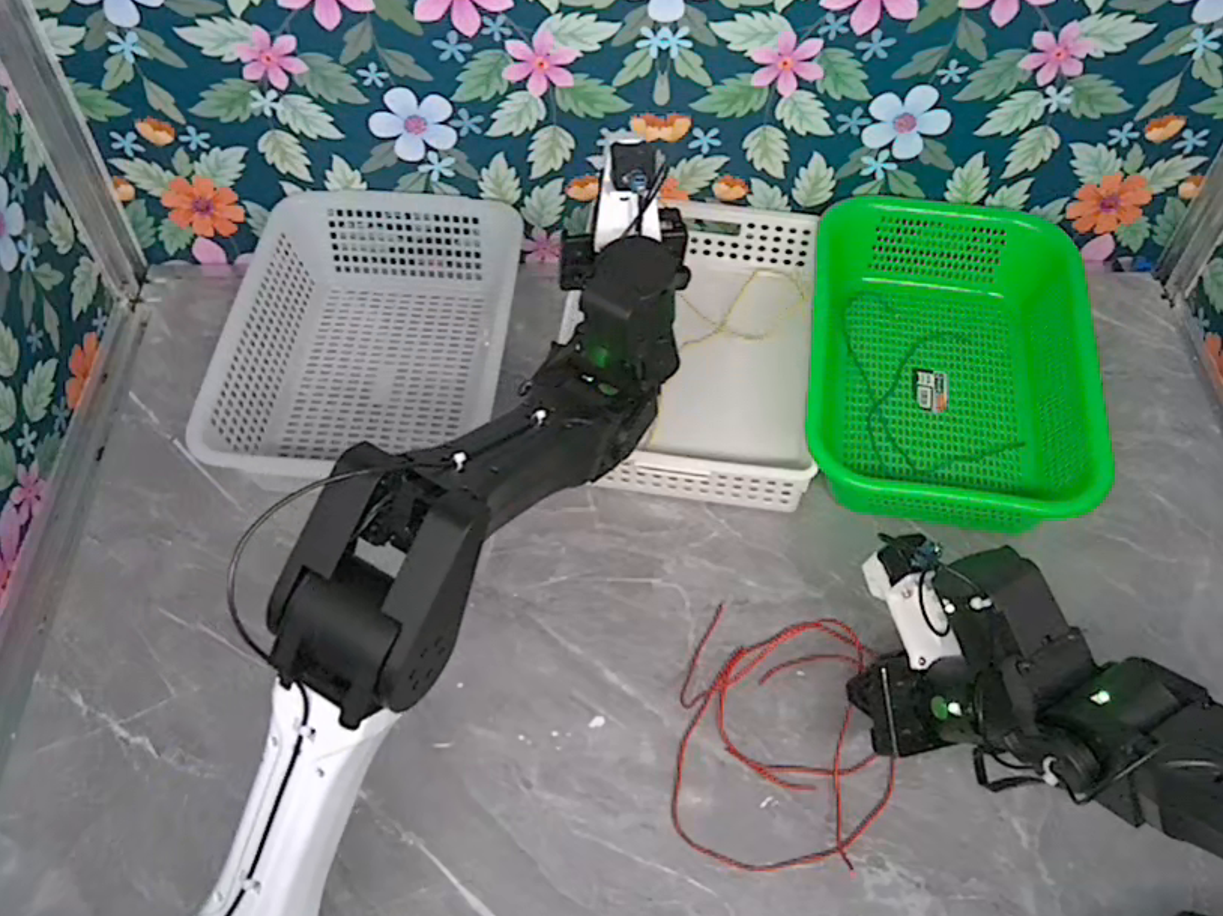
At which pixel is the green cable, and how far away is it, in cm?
(878, 409), 109.4 cm
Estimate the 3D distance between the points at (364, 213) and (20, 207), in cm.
32.6
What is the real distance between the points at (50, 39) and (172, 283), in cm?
29.2
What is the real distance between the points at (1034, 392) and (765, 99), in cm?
40.0
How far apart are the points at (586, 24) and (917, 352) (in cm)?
47.0
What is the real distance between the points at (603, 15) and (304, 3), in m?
0.274
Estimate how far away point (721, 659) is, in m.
0.938
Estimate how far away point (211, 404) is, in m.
0.988
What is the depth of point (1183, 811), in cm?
56.6
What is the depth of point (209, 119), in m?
1.104
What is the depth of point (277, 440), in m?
1.068
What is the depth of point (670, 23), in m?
1.032
